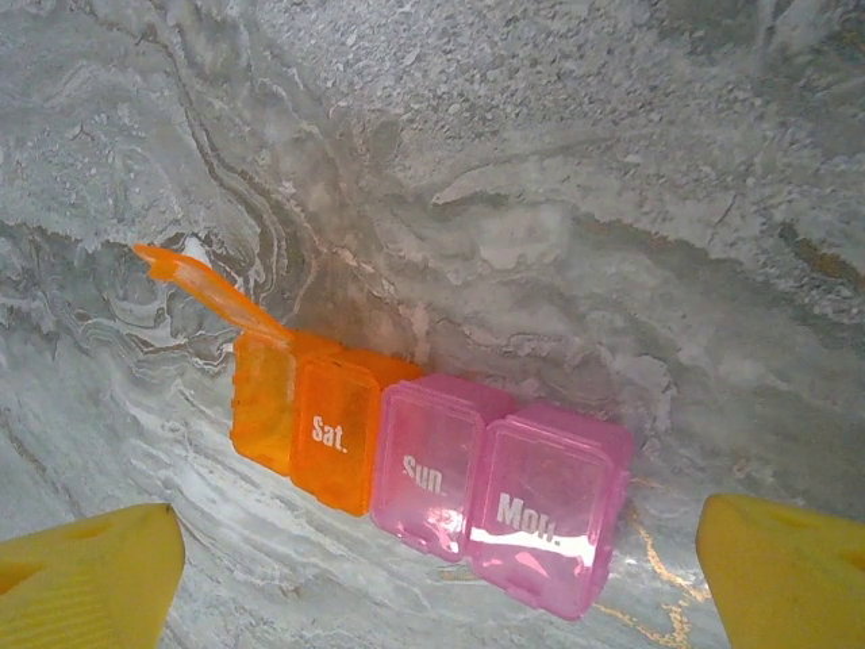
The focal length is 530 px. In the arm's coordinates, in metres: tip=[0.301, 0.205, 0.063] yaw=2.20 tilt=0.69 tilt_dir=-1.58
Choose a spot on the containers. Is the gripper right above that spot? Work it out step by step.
Containers: at (430, 467)
Spot straight below the gripper: (504, 481)
Gap right in the image ≈ -0.019 m
Gap up in the image ≈ 0.001 m
Image right, in the arm's axes = (cos(yaw), sin(yaw)) = (cos(2.20), sin(2.20)) = (-0.589, 0.808)
Image up, in the arm's axes = (-sin(yaw), cos(yaw)) = (-0.808, -0.589)
Move = gap right × image right + gap up × image up = -0.019 × (-0.589, 0.808) + 0.001 × (-0.808, -0.589) = (0.010, -0.016) m
Target = tip + move = (0.301, 0.205) + (0.010, -0.016) = (0.311, 0.189) m
Length of the move = √(0.010² + (-0.016)²) = 0.019 m
Lined up (within 0.02 m)? 0.019 < 0.02, so yes
